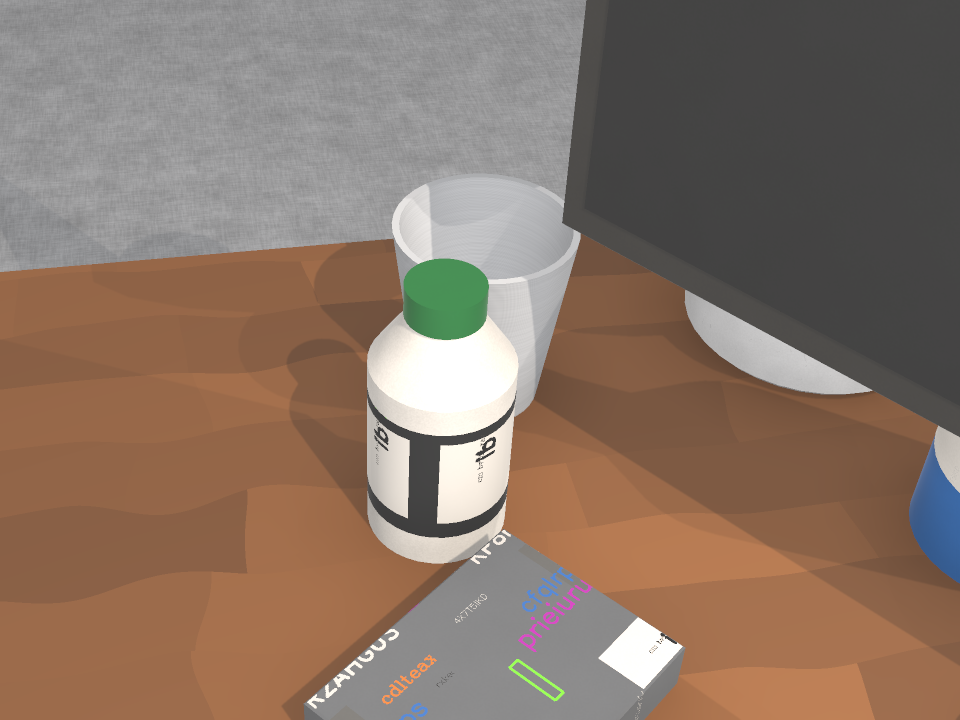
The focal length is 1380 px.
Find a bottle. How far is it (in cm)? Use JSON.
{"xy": [440, 417], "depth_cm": 49.0}
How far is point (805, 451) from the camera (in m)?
0.60
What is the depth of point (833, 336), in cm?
43.0
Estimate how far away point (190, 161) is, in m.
2.08
